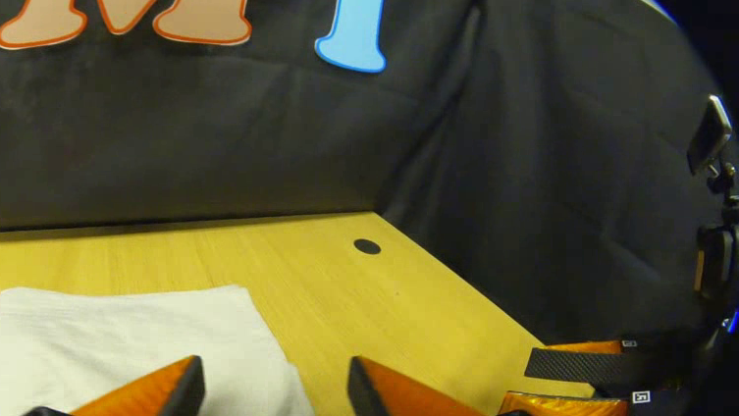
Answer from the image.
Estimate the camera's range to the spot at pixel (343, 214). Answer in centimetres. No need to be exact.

Around 68 cm

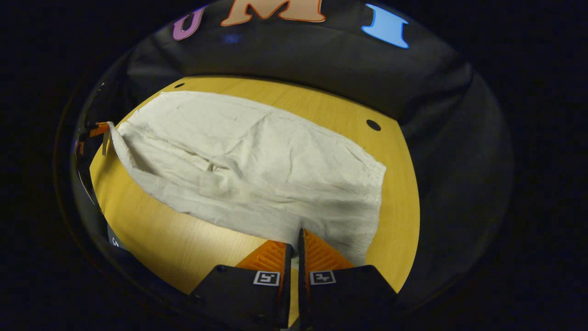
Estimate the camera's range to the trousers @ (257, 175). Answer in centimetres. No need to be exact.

Around 23 cm

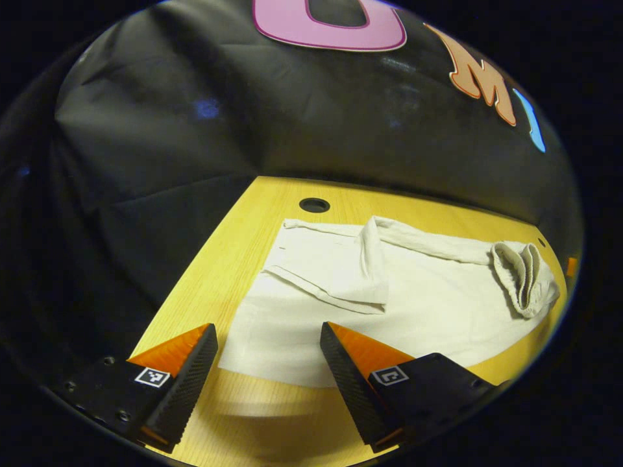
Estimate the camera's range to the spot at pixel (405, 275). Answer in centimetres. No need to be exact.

Around 25 cm

